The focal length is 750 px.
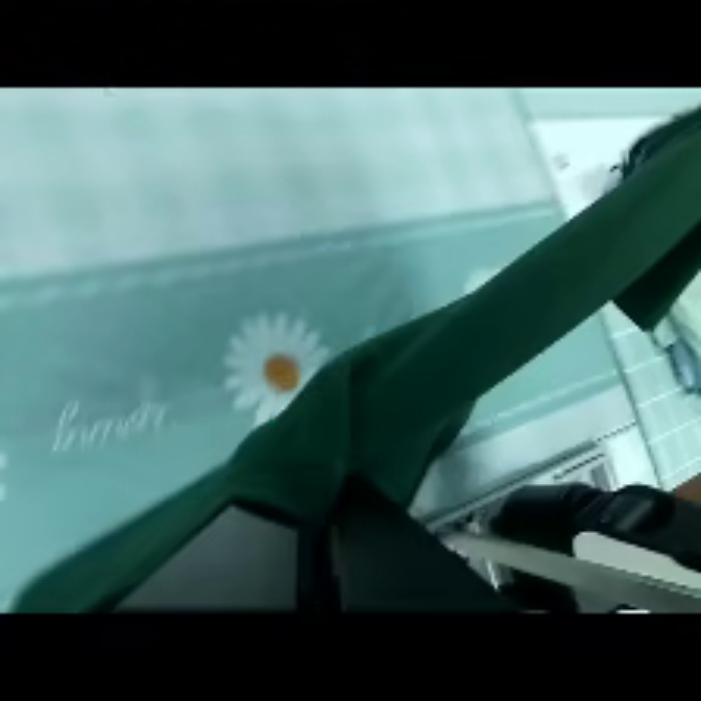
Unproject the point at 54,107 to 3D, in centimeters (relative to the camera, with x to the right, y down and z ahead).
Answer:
(-22.7, -21.3, 62.8)

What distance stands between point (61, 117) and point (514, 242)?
514 mm

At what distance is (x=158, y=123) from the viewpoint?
2.213ft

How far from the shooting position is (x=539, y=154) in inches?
37.14

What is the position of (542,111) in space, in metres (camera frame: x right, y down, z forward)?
(0.278, -0.324, 0.967)

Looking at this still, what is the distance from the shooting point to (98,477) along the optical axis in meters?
0.573

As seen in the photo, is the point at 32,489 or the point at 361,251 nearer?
the point at 32,489

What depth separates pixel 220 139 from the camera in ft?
2.312

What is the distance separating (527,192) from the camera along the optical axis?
35.97 inches

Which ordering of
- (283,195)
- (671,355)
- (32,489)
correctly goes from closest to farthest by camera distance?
(32,489), (283,195), (671,355)

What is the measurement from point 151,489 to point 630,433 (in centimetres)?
59.9

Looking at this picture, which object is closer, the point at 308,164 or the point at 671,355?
the point at 308,164

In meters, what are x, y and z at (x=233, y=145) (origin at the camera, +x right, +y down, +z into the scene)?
(-0.088, -0.205, 0.710)

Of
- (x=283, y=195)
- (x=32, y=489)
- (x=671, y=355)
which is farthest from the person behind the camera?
(x=671, y=355)

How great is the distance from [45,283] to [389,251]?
347mm

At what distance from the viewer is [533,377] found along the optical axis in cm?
84.6

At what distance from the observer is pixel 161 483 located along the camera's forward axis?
59.9 centimetres

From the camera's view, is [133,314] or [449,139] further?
[449,139]

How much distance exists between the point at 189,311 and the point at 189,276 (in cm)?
3.1

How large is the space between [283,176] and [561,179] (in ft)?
1.347

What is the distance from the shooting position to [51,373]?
0.573 metres

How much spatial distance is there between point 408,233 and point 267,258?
0.177m

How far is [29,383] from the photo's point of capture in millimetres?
562
